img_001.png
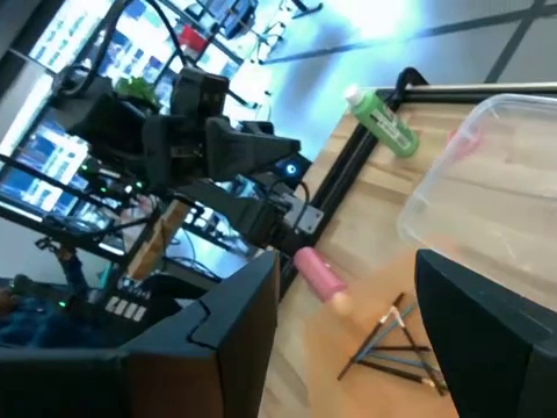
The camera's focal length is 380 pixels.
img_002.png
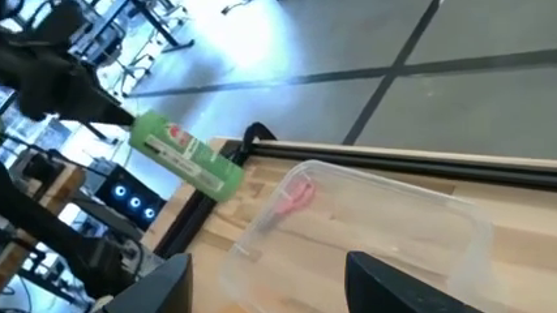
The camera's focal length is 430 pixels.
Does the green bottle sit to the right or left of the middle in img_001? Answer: right
